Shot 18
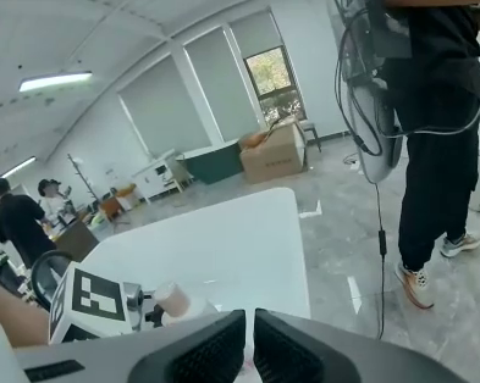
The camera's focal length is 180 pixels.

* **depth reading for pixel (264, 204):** 0.78 m.
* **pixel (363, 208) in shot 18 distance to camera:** 1.30 m.
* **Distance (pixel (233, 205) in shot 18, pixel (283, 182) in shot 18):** 1.51 m.
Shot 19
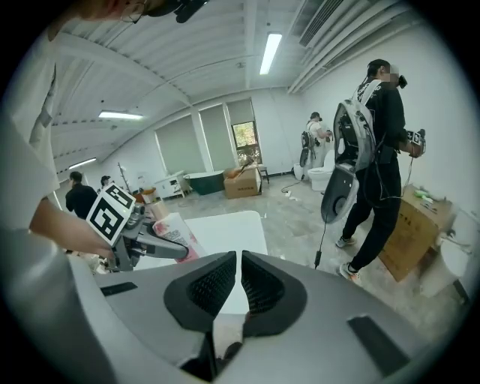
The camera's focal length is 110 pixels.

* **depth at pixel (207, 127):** 3.11 m.
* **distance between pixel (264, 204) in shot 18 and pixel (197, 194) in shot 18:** 2.48 m.
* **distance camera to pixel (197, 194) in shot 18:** 3.12 m.
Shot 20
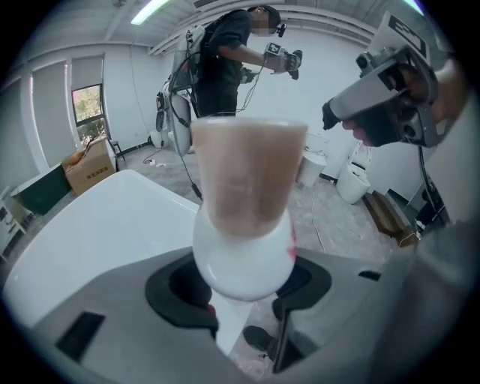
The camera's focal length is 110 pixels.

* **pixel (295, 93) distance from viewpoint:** 1.37 m.
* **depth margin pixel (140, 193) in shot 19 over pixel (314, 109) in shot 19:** 1.04 m.
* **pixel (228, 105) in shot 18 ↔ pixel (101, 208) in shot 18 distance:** 3.50 m.
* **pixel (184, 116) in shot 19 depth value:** 2.90 m.
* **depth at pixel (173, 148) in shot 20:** 2.27 m.
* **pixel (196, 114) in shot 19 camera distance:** 2.91 m.
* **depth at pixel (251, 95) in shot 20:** 1.65 m.
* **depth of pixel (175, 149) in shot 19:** 3.28 m.
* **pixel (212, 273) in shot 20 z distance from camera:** 0.07 m.
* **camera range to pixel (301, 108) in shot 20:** 1.47 m.
